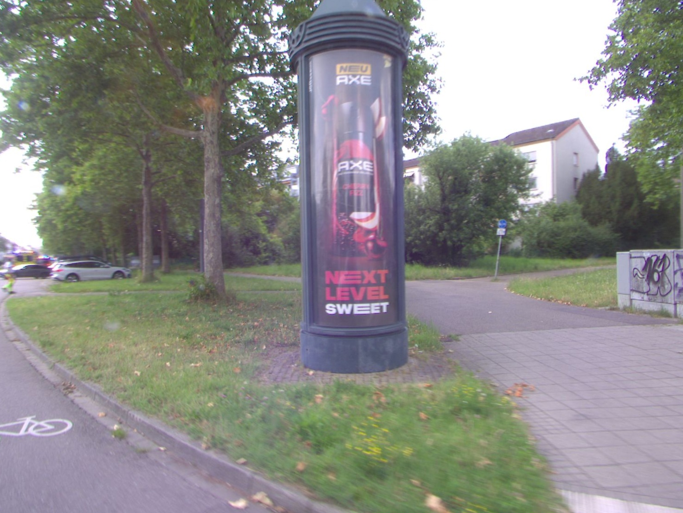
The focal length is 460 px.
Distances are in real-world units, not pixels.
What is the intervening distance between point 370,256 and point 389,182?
974 mm

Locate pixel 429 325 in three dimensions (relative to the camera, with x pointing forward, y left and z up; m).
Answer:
(10.27, -2.00, -1.48)

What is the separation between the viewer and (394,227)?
603 cm

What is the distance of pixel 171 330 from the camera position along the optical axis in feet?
28.2

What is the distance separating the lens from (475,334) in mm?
8951

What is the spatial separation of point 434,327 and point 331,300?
3.40 metres

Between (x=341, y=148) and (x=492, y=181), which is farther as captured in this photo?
(x=492, y=181)

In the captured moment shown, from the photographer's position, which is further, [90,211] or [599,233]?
[599,233]

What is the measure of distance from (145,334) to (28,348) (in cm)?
199

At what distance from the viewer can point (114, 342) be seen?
757 cm

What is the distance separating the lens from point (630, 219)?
4364cm

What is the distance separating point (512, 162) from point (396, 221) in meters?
26.0

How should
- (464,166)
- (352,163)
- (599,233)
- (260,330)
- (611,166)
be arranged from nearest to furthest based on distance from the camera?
(352,163) < (260,330) < (464,166) < (599,233) < (611,166)

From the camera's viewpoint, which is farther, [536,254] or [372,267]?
[536,254]

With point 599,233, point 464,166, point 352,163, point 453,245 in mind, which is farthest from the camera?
point 599,233

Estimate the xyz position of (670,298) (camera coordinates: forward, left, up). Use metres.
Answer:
(9.79, -7.07, -0.87)

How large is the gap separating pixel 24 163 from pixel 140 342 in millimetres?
13406

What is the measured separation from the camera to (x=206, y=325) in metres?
9.29

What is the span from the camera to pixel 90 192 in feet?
98.4

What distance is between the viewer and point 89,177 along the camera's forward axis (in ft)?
92.1

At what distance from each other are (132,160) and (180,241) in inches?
1292

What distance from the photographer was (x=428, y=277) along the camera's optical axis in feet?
77.2

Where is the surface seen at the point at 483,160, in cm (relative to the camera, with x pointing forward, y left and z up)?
(3087, -965, 628)
